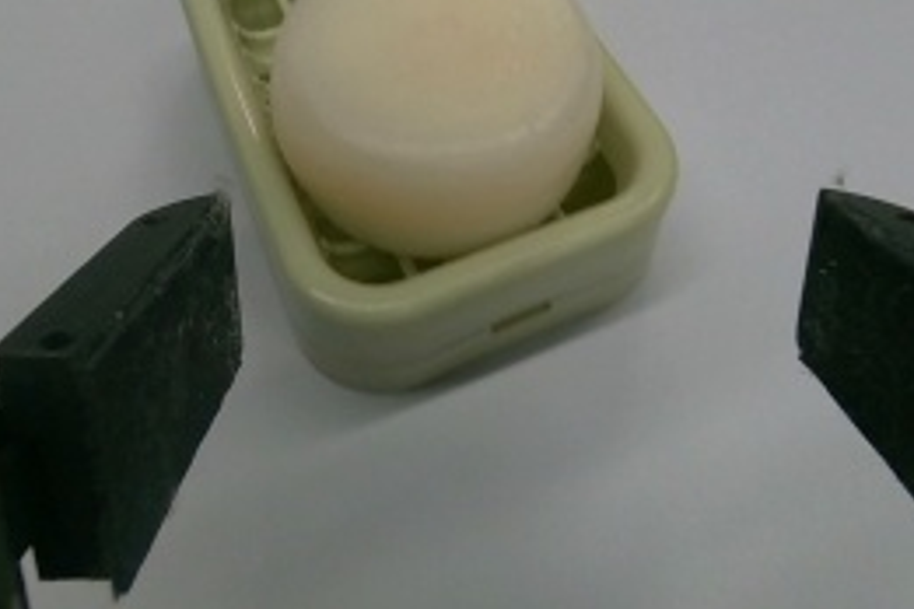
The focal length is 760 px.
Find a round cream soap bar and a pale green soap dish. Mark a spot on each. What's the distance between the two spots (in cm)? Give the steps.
Round cream soap bar: pixel (435, 117), depth ≈ 14.0 cm
Pale green soap dish: pixel (618, 222), depth ≈ 14.9 cm
Offset in the image plane ≈ 4.1 cm
Depth offset = 14.9 − 14.0 = 0.9 cm
Distance = √(offset in the image plane² + depth offset²) = √(4.1² + 0.9²) = 4.2 cm
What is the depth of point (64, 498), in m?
0.066
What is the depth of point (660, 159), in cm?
15.7
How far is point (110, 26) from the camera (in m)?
0.221
